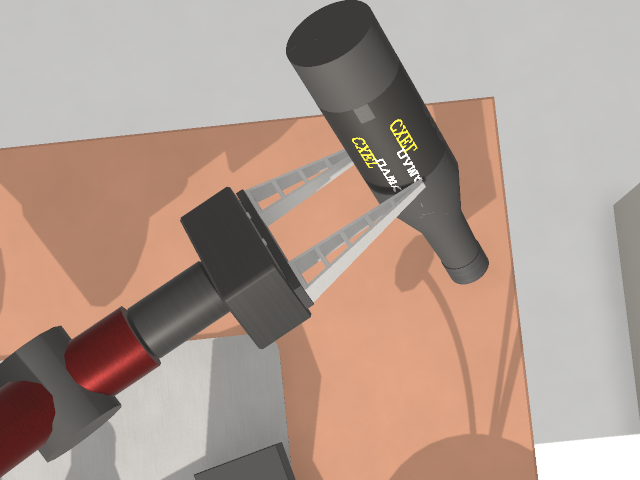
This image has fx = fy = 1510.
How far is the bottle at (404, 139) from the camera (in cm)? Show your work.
Actual size ≈ 5.9 cm
Edge pixels: (358, 169), (434, 121)
Size in pixels = √((434 - 358)² + (169 - 121)²) = 90 px
Depth = focal length × actual size / size in pixels = 1510 × 5.9 / 90 = 99.0 cm
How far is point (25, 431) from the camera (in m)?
0.960
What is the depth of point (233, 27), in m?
2.007
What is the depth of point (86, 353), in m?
0.991
